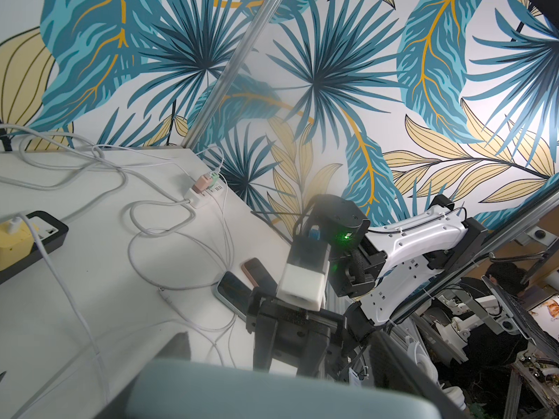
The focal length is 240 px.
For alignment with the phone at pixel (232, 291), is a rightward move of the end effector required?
nope
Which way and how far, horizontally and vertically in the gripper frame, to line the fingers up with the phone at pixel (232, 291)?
Go 4.1in left and 11.7in down.
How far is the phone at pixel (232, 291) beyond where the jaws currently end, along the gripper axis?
Around 12.5in to go.
